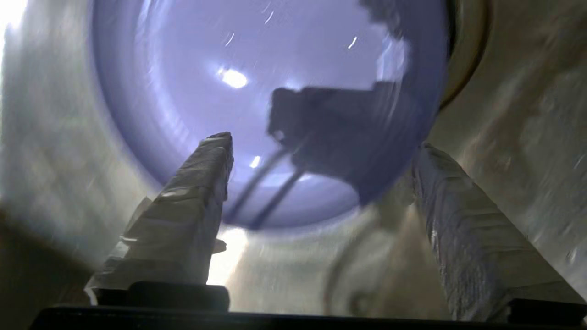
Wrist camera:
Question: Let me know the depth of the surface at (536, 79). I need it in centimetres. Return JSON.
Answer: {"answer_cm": 16.4}

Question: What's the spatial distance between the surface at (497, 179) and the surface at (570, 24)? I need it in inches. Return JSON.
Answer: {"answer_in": 3.5}

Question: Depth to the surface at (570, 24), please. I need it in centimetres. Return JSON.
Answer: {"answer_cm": 15.3}

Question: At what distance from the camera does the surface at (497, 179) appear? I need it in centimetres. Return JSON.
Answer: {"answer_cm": 18.6}

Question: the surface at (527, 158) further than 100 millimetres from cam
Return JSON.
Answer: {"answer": true}

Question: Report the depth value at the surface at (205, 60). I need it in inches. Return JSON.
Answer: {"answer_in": 7.2}

